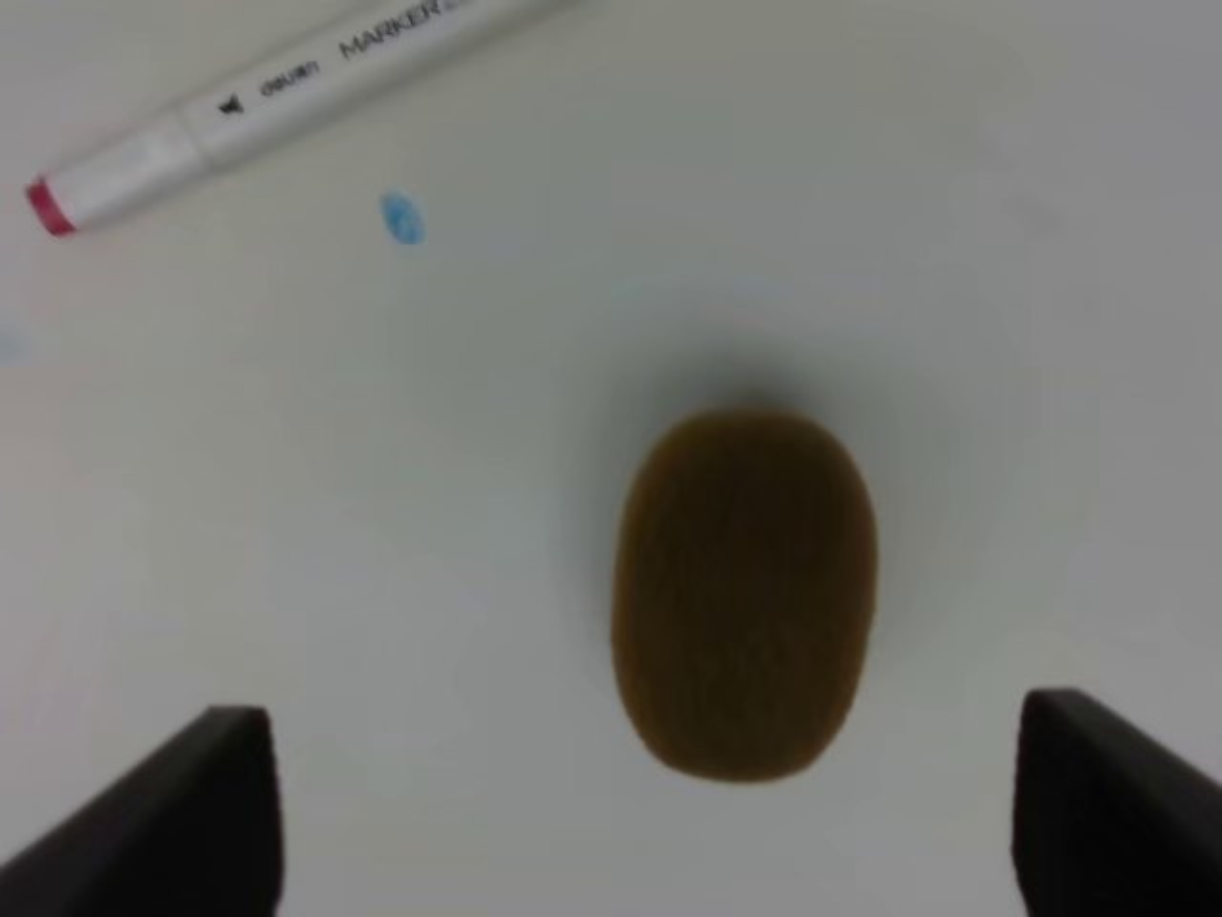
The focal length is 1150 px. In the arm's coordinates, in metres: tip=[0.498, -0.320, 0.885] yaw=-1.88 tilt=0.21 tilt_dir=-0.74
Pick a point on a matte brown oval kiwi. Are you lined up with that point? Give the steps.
Matte brown oval kiwi: pixel (749, 553)
Spot straight below the gripper: (572, 467)
Error right in the image ~ 0.034 m
Error up in the image ~ -0.010 m
Image right, in the arm's axes = (cos(yaw), sin(yaw)) = (cos(-1.88), sin(-1.88)) = (-0.304, -0.953)
Image up, in the arm's axes = (-sin(yaw), cos(yaw)) = (0.953, -0.304)
Move = error right * image right + error up * image up = 0.034 * (-0.304, -0.953) + (-0.010) * (0.953, -0.304) = (-0.020, -0.029) m
Target = tip + move = (0.498, -0.320) + (-0.020, -0.029) = (0.478, -0.349) m
Length of the move = sqrt((-0.020)**2 + (-0.029)**2) = 0.035 m
Lined up (within 0.02 m)? 0.035 >= 0.02, so no
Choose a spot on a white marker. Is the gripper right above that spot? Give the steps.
White marker: pixel (388, 42)
Spot straight below the gripper: (572, 467)
Error right in the image ~ -0.036 m
Error up in the image ~ 0.092 m
Image right, in the arm's axes = (cos(yaw), sin(yaw)) = (cos(-1.88), sin(-1.88)) = (-0.304, -0.953)
Image up, in the arm's axes = (-sin(yaw), cos(yaw)) = (0.953, -0.304)
Move = error right * image right + error up * image up = -0.036 * (-0.304, -0.953) + 0.092 * (0.953, -0.304) = (0.099, 0.006) m
Target = tip + move = (0.498, -0.320) + (0.099, 0.006) = (0.597, -0.314) m
Length of the move = sqrt(0.099**2 + 0.006**2) = 0.099 m
Lined up (within 0.02 m)? 0.099 >= 0.02, so no
